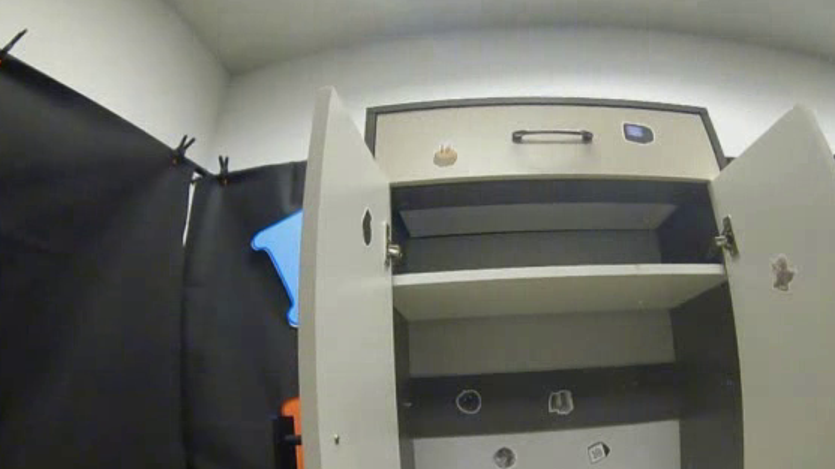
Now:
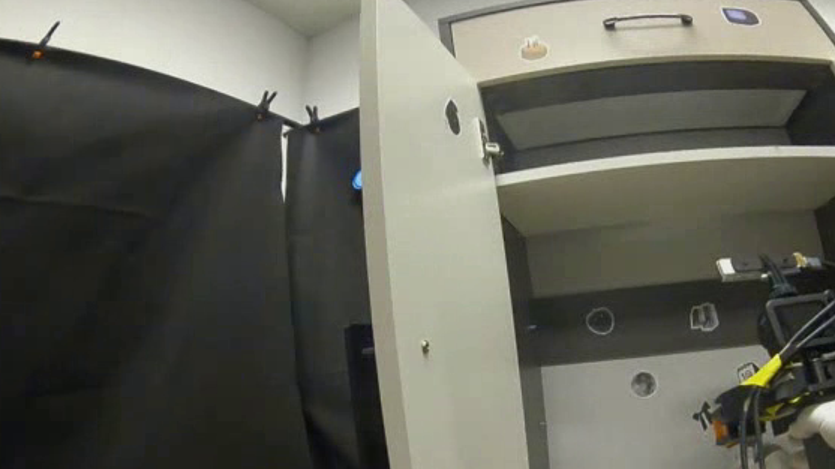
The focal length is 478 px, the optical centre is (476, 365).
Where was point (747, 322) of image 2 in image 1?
[598, 408]
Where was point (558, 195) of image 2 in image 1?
[443, 293]
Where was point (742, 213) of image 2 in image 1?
[605, 311]
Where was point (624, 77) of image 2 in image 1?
[519, 188]
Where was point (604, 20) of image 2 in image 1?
[514, 131]
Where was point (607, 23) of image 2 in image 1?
[516, 135]
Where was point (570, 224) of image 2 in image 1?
[450, 314]
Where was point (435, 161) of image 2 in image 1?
[349, 276]
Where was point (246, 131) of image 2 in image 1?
[160, 174]
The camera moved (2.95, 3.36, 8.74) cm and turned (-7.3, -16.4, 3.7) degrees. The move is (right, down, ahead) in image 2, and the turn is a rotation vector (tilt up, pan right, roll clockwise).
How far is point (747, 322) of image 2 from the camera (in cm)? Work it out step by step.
In image 1: (598, 408)
Lens distortion: too large to triangulate
Depth ≈ 64.8 cm
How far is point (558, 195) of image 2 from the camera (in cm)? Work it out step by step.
In image 1: (443, 293)
Lens distortion: too large to triangulate
Depth ≈ 53.7 cm
